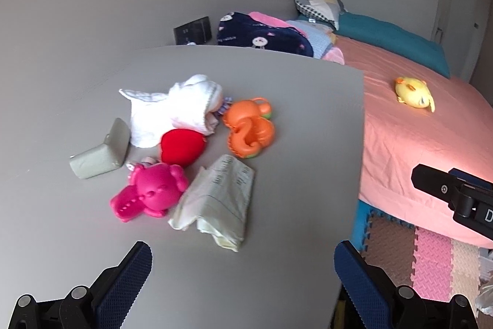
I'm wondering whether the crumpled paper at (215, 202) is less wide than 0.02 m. No
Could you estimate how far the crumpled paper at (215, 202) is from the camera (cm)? 15.6
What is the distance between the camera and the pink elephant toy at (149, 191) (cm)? 15.8
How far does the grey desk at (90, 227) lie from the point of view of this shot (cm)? 17.7
